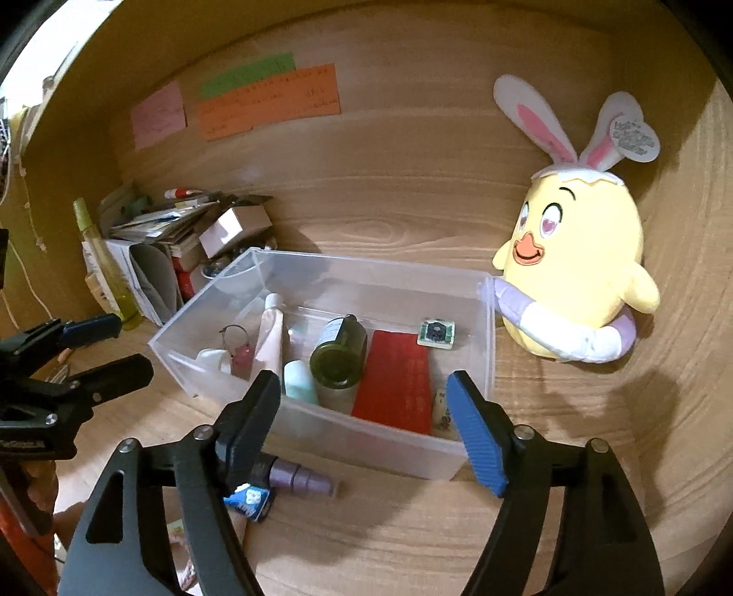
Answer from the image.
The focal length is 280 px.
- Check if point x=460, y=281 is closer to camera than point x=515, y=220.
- yes
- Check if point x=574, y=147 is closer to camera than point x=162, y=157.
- yes
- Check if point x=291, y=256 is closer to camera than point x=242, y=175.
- yes
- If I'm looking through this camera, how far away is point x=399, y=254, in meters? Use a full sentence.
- The depth of point x=399, y=254 is 0.358 m.
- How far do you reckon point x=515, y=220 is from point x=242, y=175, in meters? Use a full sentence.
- A straight line from point x=515, y=220 to point x=242, y=175 would be 0.357 m long.
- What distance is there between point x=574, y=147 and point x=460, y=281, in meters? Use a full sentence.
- Going straight from point x=574, y=147 to point x=460, y=281 covers 0.204 m.
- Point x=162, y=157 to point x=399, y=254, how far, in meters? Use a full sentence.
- Point x=162, y=157 and point x=399, y=254 sit about 0.418 m from each other.
